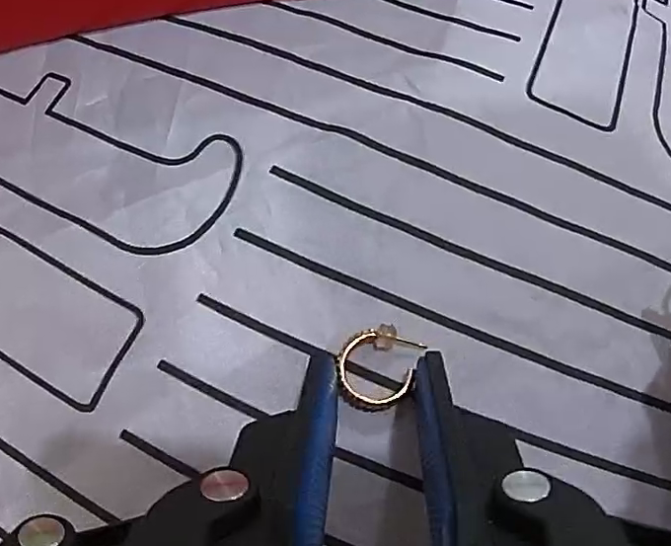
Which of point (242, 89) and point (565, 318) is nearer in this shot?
point (565, 318)

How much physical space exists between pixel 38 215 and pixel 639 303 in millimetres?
157

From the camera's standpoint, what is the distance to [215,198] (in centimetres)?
15.0

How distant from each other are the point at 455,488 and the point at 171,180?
0.349ft

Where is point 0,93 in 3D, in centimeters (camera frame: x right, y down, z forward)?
(-10.7, -5.4, 16.6)

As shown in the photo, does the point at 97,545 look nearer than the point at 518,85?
Yes

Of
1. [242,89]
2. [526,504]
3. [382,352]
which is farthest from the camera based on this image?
[242,89]

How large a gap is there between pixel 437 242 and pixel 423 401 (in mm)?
48

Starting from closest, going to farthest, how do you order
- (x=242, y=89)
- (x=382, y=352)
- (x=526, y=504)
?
(x=526, y=504)
(x=382, y=352)
(x=242, y=89)

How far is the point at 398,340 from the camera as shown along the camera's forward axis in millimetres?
136

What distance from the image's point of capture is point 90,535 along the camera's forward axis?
78 millimetres

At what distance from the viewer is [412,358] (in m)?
0.135

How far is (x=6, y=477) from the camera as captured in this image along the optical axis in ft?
0.399

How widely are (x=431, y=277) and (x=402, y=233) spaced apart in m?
0.013

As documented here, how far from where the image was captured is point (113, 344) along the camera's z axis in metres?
0.135

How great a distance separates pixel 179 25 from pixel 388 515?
0.151 m

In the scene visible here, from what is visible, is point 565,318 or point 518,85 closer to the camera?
point 565,318

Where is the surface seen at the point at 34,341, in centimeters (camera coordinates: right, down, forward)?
(-7.3, 1.8, 13.5)

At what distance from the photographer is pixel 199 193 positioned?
15.1 cm

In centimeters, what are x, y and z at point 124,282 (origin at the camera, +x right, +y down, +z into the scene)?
(-5.1, 0.3, 14.1)

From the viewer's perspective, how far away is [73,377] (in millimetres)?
132

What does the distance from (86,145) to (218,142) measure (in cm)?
3.9

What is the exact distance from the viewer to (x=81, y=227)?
0.482 feet
